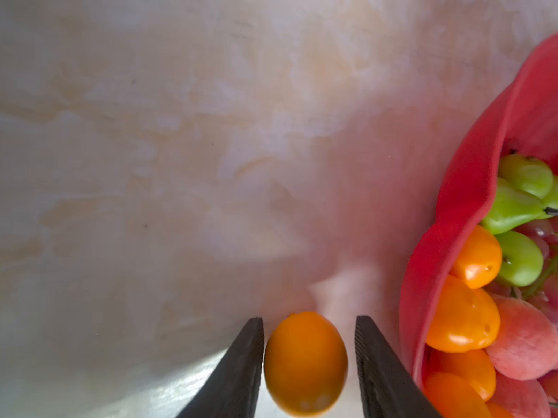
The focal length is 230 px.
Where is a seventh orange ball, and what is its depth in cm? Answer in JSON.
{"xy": [306, 364], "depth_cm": 8.0}
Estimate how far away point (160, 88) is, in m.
0.077
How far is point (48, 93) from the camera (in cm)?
6.6
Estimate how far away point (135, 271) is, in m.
0.080
